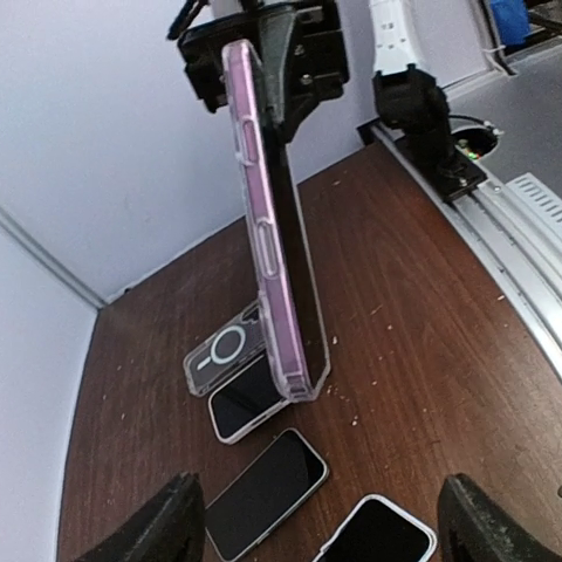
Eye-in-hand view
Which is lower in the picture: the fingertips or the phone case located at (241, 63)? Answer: the fingertips
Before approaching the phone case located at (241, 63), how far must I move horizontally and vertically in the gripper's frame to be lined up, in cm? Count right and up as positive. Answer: (-3.3, 11.3)
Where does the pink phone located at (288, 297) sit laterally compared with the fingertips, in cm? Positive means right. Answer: -1.2
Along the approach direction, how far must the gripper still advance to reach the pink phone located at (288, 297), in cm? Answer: 6.3
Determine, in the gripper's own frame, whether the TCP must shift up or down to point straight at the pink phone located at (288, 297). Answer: up
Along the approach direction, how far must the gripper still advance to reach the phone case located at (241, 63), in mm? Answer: 101
